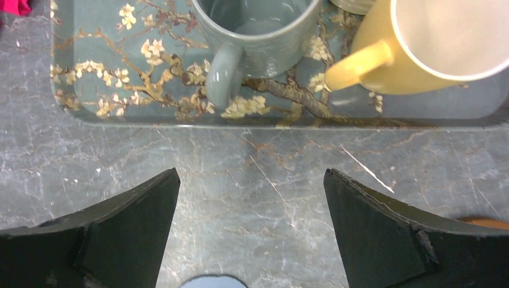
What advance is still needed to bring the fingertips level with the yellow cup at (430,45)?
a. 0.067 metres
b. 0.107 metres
a.
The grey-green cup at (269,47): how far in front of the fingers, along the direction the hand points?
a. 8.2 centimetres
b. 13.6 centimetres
a.
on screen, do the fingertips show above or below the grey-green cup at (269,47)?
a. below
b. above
a.
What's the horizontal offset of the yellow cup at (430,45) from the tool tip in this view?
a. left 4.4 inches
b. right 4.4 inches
b.
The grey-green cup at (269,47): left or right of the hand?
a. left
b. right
b.
